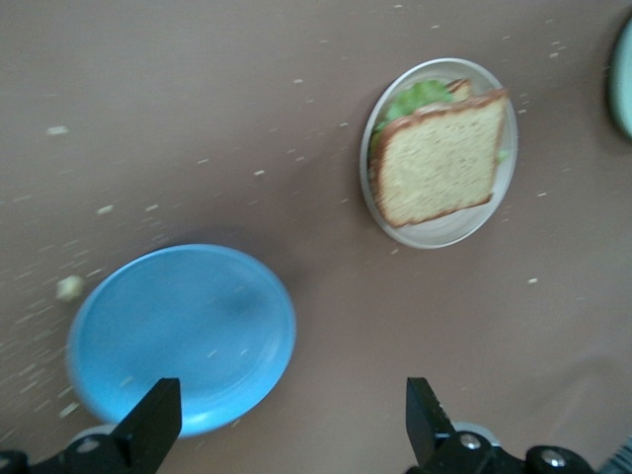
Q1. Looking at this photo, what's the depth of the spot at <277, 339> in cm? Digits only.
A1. 40.4

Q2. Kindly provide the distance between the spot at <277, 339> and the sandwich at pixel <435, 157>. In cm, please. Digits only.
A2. 24.3

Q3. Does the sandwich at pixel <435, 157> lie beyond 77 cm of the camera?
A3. no

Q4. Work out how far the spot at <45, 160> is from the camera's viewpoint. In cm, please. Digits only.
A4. 30.3

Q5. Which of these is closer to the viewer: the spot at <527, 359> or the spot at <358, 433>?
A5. spot at <358, 433>

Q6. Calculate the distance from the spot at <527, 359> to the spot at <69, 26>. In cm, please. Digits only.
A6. 68.5

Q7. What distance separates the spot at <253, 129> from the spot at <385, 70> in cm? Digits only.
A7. 14.9

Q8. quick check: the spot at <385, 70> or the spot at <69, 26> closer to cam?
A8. spot at <69, 26>

